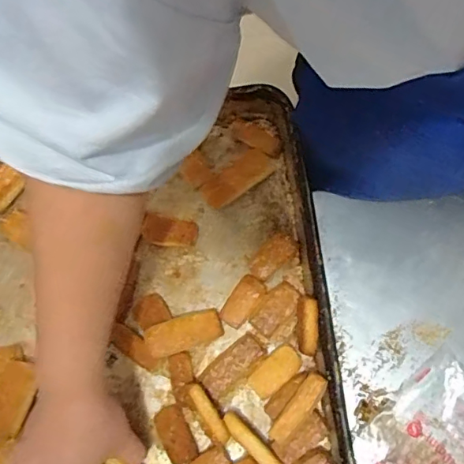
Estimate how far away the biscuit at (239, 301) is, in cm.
52.1
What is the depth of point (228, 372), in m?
0.495
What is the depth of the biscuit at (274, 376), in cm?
50.1
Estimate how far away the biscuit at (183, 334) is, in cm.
50.2
